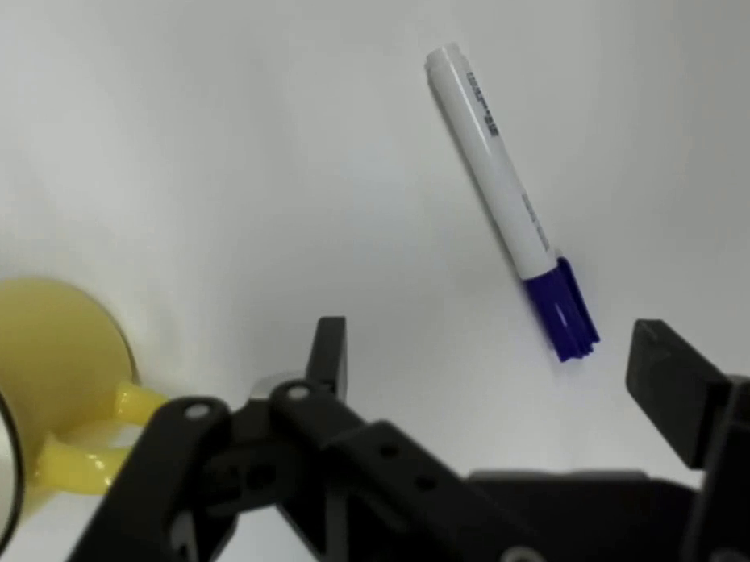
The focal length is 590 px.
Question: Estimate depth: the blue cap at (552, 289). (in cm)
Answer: 23.5 cm

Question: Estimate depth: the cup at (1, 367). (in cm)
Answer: 17.6 cm

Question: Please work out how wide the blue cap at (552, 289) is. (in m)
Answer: 0.019 m

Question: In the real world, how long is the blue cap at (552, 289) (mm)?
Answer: 37 mm

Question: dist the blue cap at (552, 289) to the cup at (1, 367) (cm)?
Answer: 19.2 cm

